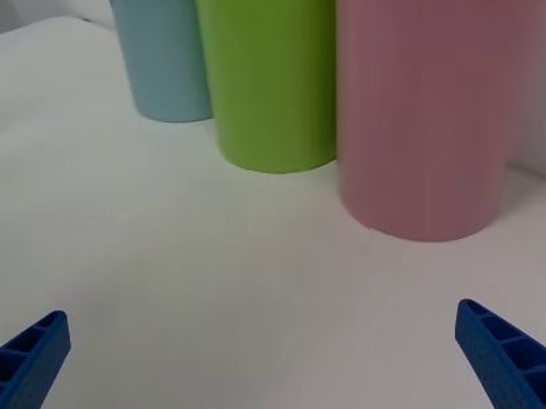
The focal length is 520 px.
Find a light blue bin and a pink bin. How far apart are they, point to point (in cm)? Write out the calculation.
Light blue bin: at (160, 20), depth: about 55.9 cm
Pink bin: at (443, 90), depth: about 35.8 cm
Difference in the image plane: about 25.8 cm
Depth difference = 55.9 - 35.8 = 20.1 cm
Straight-line distance = sqrt(difference in the image plane^2 + depth difference^2) = sqrt(25.8^2 + 20.1^2) = 32.7 cm
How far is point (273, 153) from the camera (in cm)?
52.3
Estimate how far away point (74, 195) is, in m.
0.527
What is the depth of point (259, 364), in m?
0.350
